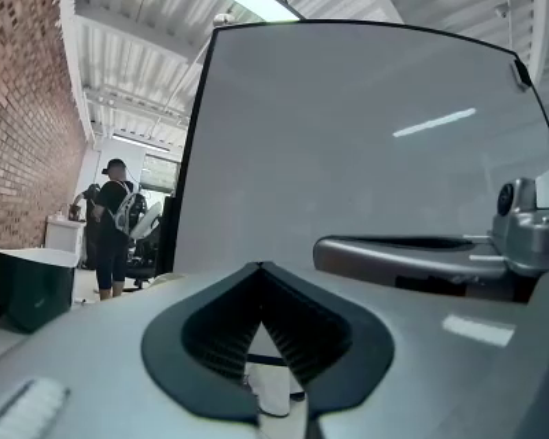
> How far does the camera sit from the surface at x=194, y=84?
2233 mm
> Which is more close to camera, the surface at x=169, y=8 or the surface at x=304, y=206?
the surface at x=304, y=206
> Depth to the surface at x=384, y=229, please.
401 mm
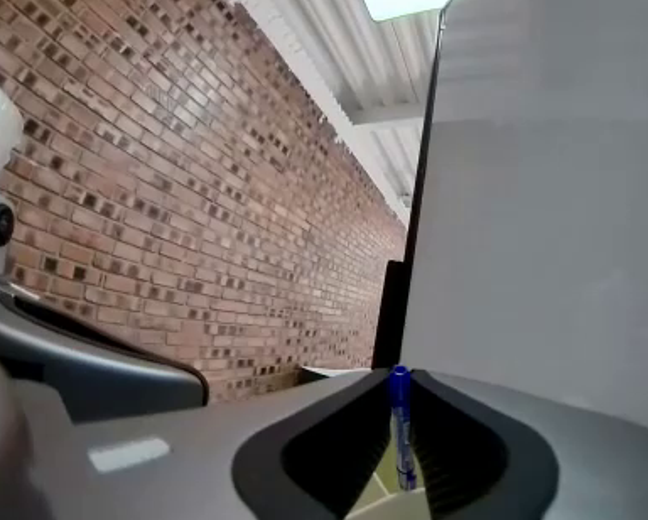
> How far does the camera sit from the surface at x=385, y=162?
3045 mm
> Which is more close to camera, the surface at x=353, y=367 or the surface at x=208, y=255?
the surface at x=208, y=255
> Depth to the surface at x=343, y=242, please.
2255 mm
